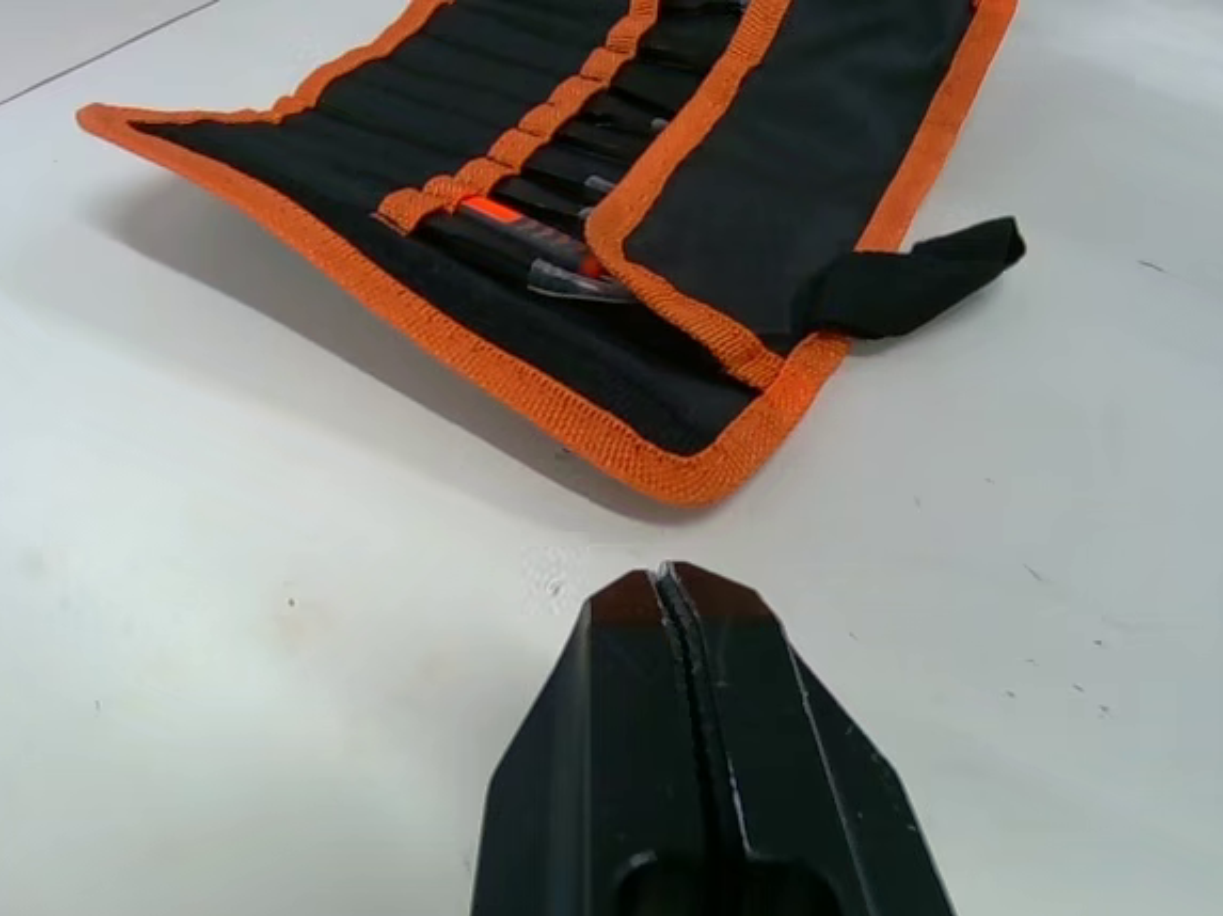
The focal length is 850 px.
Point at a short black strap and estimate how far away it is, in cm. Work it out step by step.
Pixel: (871, 293)
Endpoints: (909, 252), (925, 323)
Span in pixels = sqrt((925 - 909)^2 + (323 - 252)^2) = 73 px
Actual span ≈ 1.6 cm
Distance = focal length * actual span / span in pixels = 850 * 1.6 / 73 = 18.6 cm
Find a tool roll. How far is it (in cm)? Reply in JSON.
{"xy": [634, 212], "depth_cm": 20.2}
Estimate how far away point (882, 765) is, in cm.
6.7
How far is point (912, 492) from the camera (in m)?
0.166
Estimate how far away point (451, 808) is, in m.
0.127
